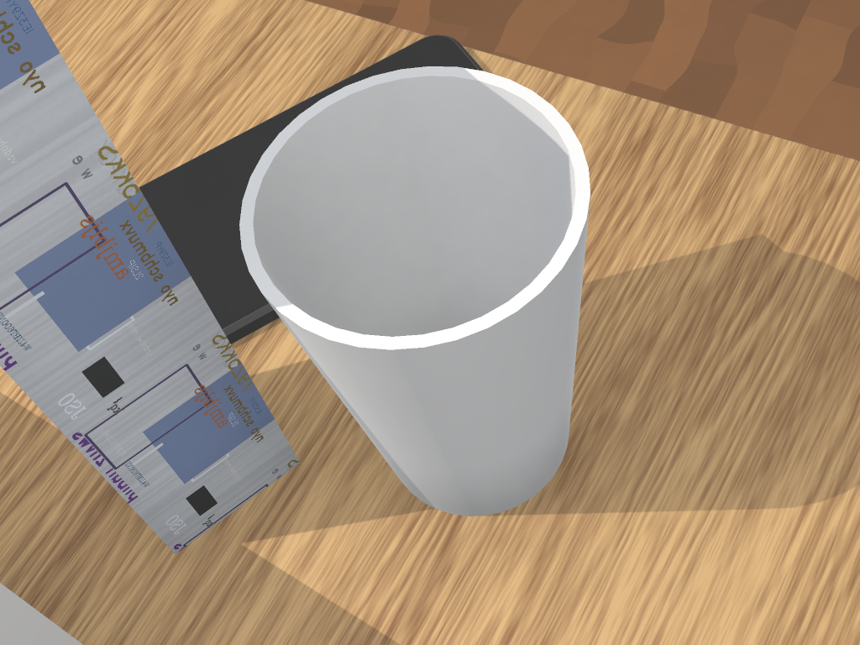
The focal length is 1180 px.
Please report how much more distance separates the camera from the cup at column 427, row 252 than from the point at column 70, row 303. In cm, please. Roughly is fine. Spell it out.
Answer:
seven centimetres
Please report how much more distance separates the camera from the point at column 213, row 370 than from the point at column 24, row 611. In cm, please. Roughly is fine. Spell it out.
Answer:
five centimetres
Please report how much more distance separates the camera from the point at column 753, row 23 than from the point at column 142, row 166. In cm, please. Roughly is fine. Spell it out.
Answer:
ninety centimetres
